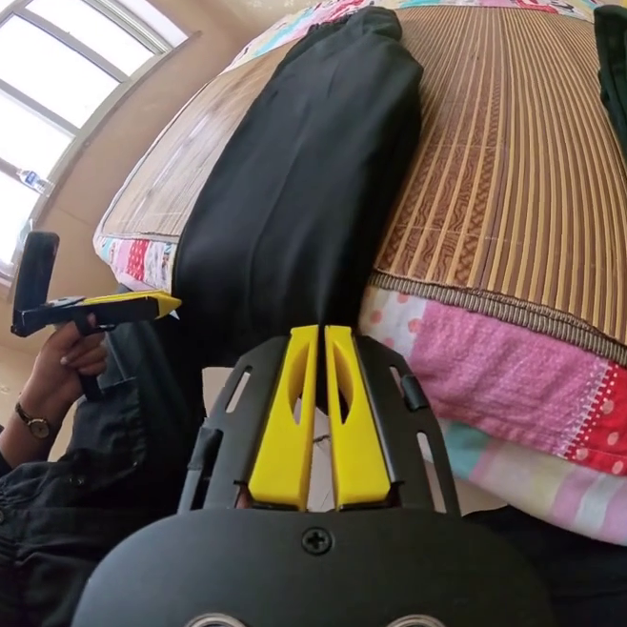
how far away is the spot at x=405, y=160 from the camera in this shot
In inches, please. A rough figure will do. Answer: About 9 in
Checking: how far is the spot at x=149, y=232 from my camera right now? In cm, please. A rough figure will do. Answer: About 49 cm
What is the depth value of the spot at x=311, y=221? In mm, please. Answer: About 222 mm
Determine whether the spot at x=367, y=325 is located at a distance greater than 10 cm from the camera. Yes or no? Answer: Yes
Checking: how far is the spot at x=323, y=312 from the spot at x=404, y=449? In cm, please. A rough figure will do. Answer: About 14 cm
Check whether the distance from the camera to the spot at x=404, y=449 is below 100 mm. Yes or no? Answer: Yes
